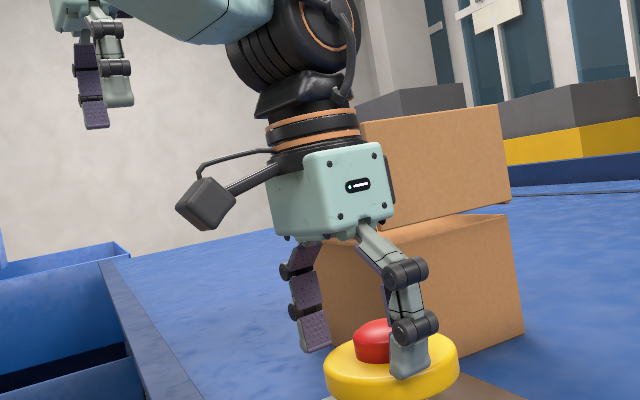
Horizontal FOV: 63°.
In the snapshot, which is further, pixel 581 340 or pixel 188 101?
pixel 188 101

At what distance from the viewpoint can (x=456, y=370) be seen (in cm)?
33.2

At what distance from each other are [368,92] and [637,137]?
452.1 centimetres

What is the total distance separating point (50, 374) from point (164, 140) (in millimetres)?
4002

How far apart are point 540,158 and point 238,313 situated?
279.3 cm

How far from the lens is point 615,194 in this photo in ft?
4.83

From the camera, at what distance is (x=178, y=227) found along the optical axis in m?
6.20

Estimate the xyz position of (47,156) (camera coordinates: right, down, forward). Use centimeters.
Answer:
(-293.6, -46.9, 563.5)

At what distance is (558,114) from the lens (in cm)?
308.4

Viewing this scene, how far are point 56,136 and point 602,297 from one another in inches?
237.42

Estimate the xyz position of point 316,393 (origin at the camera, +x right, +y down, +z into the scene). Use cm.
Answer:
(-0.3, 18.4, 49.8)

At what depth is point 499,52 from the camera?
199.91 inches

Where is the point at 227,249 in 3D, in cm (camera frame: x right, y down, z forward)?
(-31.4, 16.8, 177.6)

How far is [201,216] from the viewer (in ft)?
0.97

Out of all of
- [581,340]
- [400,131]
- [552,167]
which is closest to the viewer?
[400,131]

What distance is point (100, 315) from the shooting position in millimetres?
2103

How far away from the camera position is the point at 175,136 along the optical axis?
620.5 centimetres

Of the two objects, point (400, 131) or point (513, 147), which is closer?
point (400, 131)

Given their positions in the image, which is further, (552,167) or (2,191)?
(2,191)

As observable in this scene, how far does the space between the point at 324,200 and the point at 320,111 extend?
0.06 m

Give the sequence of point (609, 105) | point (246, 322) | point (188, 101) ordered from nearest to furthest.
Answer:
point (246, 322) → point (609, 105) → point (188, 101)

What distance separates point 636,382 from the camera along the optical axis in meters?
0.41

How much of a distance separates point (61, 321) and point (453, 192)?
1974 millimetres
